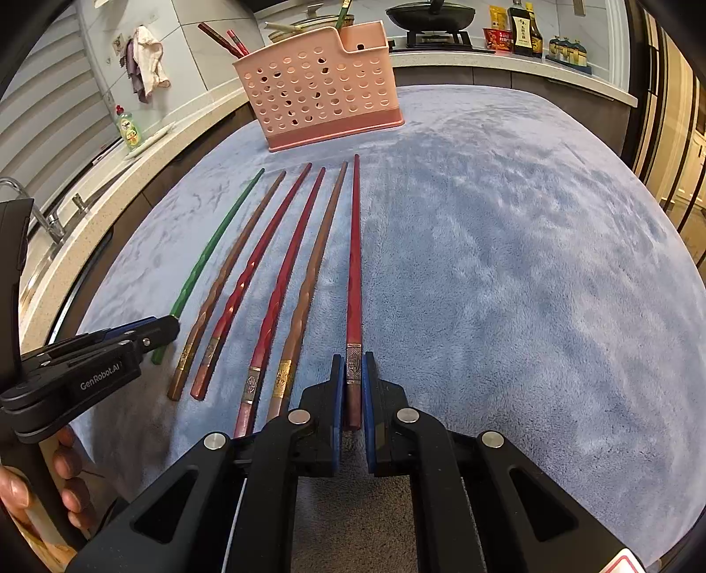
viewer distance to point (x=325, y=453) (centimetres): 6.2
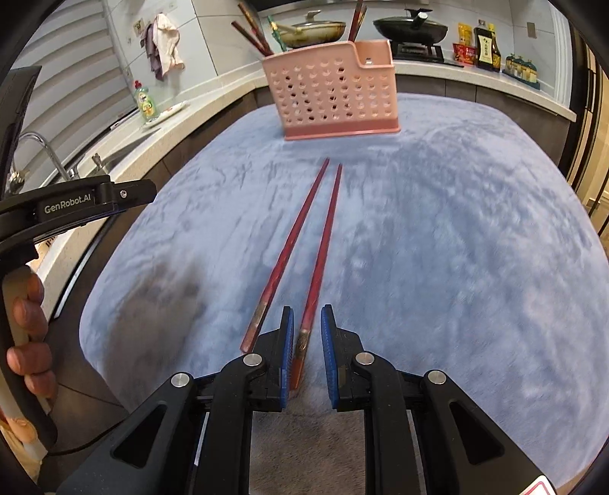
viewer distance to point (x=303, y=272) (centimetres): 18.2
